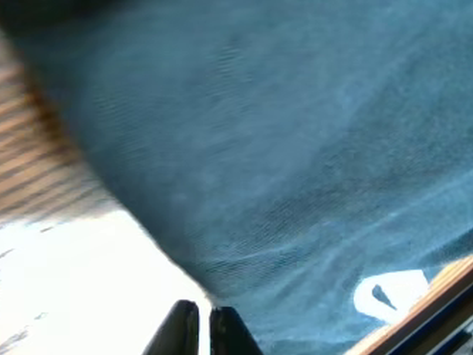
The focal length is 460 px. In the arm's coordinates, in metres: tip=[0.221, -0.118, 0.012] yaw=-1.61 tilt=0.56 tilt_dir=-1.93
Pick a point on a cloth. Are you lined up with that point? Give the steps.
Cloth: at (330, 71)
Going straight down, the gripper lands at: (147, 239)
Error right in the image ≈ 0.037 m
Error up in the image ≈ 0.042 m
Image right, in the arm's axes = (cos(yaw), sin(yaw)) = (cos(-1.61), sin(-1.61)) = (-0.039, -0.999)
Image up, in the arm's axes = (-sin(yaw), cos(yaw)) = (0.999, -0.039)
Move = error right · image right + error up · image up = 0.037 · (-0.039, -0.999) + 0.042 · (0.999, -0.039) = (0.041, -0.039) m
New position = tip + move = (0.221, -0.118) + (0.041, -0.039) = (0.262, -0.157) m
Length of the move = √(0.041² + (-0.039)²) = 0.057 m
Lined up (within 0.02 m)? 0.057 ≥ 0.02, so no
